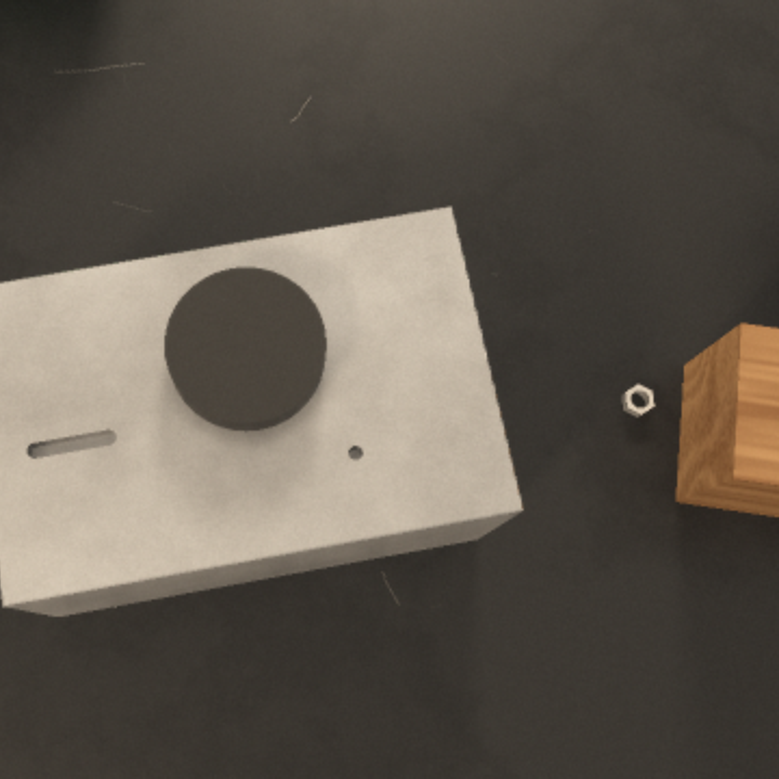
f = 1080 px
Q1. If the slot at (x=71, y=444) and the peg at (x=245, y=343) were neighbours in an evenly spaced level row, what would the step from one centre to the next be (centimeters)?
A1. about 5.6 cm

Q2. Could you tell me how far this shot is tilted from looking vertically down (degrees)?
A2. about 15 deg

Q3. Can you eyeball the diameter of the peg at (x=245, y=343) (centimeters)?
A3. about 4.6 cm

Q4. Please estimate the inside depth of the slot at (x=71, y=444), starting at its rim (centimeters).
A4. about 0.5 cm

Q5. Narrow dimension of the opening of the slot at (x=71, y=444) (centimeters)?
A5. about 0.5 cm

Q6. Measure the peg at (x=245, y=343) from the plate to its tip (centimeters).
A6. about 1.1 cm

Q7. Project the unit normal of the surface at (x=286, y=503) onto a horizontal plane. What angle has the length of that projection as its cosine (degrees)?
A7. about 90 deg

